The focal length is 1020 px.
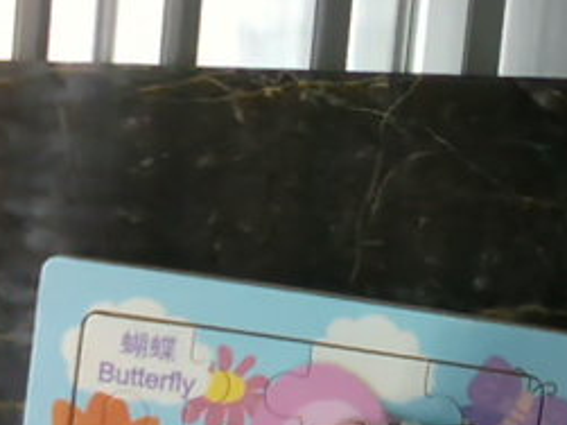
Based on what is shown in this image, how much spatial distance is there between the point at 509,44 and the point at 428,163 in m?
0.037

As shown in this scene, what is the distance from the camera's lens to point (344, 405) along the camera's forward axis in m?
0.268

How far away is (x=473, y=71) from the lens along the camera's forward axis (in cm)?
25.8

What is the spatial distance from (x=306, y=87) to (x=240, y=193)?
0.033 meters

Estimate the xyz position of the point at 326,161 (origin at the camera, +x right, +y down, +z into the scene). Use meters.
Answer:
(0.011, -0.013, 0.267)

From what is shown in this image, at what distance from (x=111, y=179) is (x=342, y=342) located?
75mm

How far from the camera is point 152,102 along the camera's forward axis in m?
0.274

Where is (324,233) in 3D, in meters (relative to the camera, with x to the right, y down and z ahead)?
(0.011, 0.006, 0.269)

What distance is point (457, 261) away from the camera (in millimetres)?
263

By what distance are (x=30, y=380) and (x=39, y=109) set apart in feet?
0.237

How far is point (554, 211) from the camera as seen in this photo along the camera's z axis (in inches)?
10.11

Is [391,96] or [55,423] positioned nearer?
[391,96]

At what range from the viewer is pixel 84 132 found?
0.278 metres

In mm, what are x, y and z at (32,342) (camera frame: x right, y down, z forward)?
(-66, 34, 286)

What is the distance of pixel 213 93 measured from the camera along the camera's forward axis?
0.271 metres

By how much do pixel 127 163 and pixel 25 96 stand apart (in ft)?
0.106

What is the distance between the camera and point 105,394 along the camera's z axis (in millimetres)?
280

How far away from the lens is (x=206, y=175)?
0.273 m

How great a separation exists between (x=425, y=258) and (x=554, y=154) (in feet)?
0.141

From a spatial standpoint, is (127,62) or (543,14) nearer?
(543,14)
